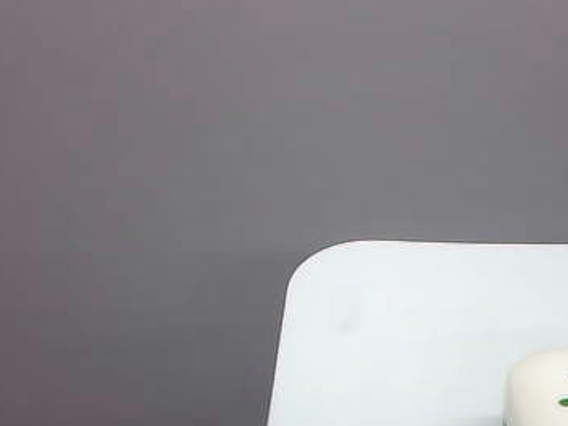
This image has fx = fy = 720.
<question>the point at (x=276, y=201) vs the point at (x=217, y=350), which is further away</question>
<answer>The point at (x=217, y=350).</answer>
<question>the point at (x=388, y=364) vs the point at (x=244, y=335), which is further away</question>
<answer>The point at (x=244, y=335).</answer>
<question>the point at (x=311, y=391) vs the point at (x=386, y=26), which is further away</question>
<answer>The point at (x=386, y=26).</answer>
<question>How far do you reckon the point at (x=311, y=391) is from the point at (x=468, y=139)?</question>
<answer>~495 millimeters.</answer>
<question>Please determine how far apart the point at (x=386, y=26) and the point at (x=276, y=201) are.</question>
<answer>~251 millimeters.</answer>
